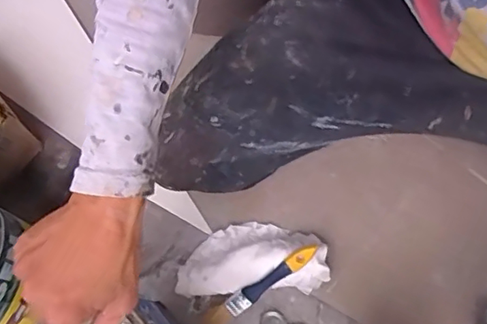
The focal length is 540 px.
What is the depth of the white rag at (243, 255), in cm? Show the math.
Edges: (176, 274), (330, 270)
True size ~ 19.5 cm
Size in the image = sqrt((330 - 176)**2 + (274 - 270)**2) = 154 px
Distance = focal length * true size / size in the image = 540 * 19.5 / 154 = 68.4 cm
